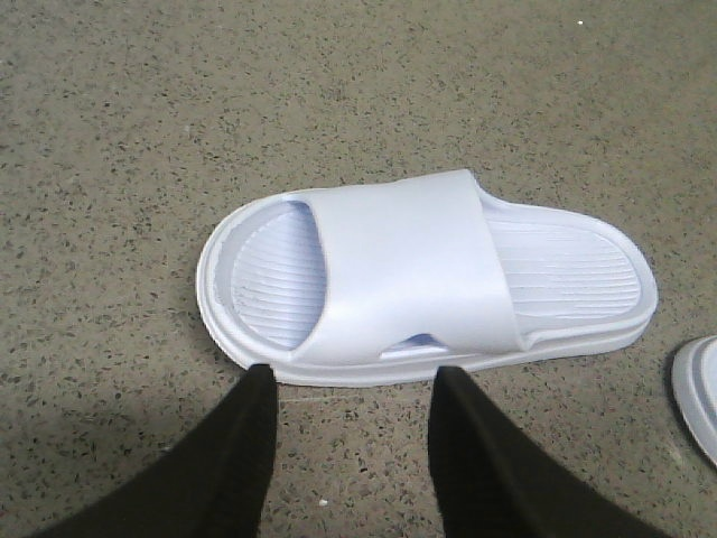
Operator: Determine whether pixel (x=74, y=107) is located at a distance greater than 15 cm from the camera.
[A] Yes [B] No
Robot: A
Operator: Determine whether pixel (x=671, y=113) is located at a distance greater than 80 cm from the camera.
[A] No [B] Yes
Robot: A
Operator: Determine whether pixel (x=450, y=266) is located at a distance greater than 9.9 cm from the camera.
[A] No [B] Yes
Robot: B
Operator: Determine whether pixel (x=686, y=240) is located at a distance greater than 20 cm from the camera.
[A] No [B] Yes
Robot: B
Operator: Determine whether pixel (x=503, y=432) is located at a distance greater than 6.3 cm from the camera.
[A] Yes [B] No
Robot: A
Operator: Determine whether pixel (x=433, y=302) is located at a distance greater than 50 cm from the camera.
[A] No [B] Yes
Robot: A
